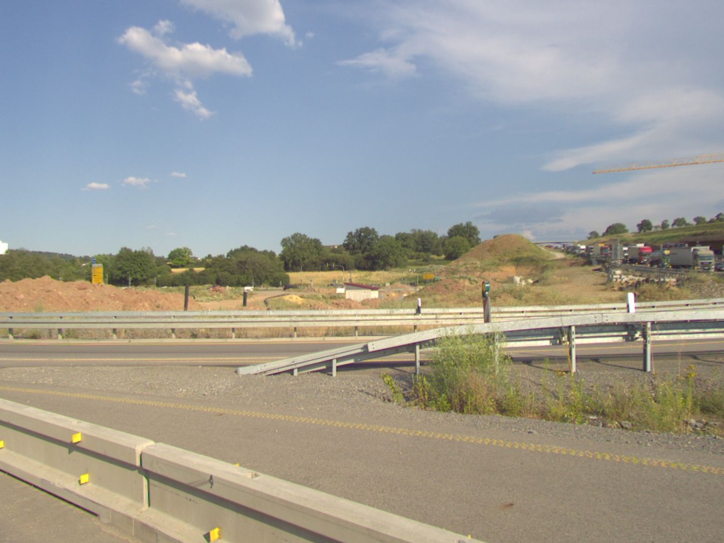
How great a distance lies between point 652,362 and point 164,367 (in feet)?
28.7

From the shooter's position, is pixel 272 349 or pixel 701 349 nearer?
pixel 701 349

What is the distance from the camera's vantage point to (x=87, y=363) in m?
10.6

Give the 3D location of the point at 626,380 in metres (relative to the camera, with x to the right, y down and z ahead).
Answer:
(4.30, 1.73, 9.17)

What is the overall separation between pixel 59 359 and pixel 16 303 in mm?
34987

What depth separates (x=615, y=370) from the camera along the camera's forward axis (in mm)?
9741

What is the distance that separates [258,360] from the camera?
11149 mm

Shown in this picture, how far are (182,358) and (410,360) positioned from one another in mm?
5007

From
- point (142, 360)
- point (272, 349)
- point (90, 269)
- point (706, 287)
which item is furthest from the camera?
point (90, 269)

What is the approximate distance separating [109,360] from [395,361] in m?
6.26

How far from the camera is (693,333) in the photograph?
10114 millimetres

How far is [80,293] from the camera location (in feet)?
168

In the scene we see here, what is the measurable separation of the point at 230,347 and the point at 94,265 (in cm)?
6989

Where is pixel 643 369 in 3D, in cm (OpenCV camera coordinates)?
(486, 166, 977)

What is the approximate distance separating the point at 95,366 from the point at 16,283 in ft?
159

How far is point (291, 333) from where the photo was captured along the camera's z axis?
19.4 m

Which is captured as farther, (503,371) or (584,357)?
(584,357)

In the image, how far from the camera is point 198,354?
13222 mm

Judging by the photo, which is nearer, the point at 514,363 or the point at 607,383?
the point at 514,363

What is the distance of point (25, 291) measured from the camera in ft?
162

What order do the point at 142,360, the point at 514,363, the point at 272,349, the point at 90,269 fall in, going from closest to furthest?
1. the point at 514,363
2. the point at 142,360
3. the point at 272,349
4. the point at 90,269

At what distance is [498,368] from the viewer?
26.0 ft

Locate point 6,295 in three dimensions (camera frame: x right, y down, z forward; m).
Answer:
(-32.13, 2.05, 47.31)
